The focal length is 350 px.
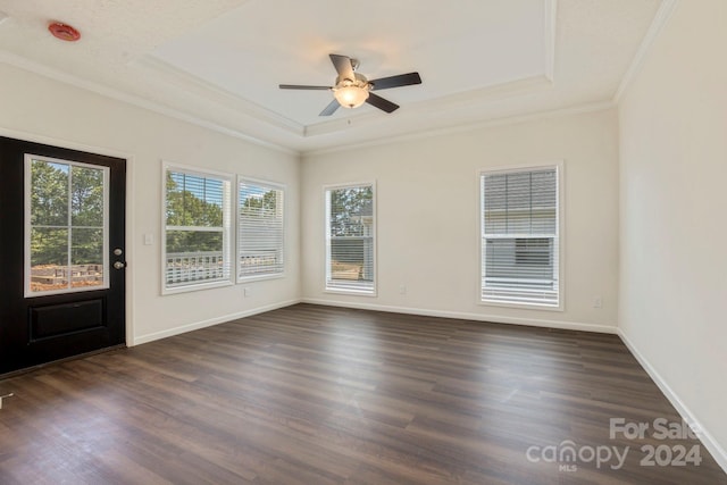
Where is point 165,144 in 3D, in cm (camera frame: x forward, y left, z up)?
(423, 241, 119)

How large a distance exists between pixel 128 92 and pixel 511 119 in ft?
15.0

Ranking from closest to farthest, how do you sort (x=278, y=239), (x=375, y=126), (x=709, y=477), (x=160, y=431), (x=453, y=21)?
(x=709, y=477), (x=160, y=431), (x=453, y=21), (x=375, y=126), (x=278, y=239)

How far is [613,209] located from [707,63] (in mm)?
2511

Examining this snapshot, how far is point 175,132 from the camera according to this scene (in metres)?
4.34

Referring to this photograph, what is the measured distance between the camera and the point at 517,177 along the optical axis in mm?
4707

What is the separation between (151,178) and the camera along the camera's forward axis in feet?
13.4

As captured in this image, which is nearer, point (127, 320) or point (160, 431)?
point (160, 431)

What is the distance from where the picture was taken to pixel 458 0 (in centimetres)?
255

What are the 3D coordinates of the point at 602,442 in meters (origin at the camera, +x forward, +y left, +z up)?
(1.99, -1.37, -1.14)

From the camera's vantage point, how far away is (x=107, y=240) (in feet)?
12.2

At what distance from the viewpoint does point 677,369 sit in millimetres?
2367

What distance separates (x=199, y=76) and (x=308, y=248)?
130 inches

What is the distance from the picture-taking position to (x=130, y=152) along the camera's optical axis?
153 inches

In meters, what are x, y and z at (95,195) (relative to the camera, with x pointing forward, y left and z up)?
(3.64, 2.79, 0.49)

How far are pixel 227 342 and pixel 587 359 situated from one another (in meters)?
3.75

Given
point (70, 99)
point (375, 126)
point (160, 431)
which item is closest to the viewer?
point (160, 431)

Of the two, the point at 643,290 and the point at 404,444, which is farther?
the point at 643,290

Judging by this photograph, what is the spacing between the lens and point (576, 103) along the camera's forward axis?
418 centimetres

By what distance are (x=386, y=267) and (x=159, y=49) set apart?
3.94 meters

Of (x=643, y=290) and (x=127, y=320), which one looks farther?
(x=127, y=320)

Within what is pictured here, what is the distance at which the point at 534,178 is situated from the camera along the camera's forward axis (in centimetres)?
460

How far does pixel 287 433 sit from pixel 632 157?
13.0 ft
